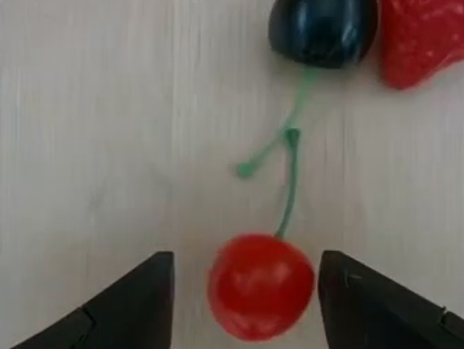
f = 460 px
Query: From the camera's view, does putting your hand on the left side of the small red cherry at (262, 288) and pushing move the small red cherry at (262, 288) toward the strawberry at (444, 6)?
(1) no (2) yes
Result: 2
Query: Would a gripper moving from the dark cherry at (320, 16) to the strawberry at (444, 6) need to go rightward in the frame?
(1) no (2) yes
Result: 2
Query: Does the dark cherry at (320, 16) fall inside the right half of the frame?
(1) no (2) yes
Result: 2
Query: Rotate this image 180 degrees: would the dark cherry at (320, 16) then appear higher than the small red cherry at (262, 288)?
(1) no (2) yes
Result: 1
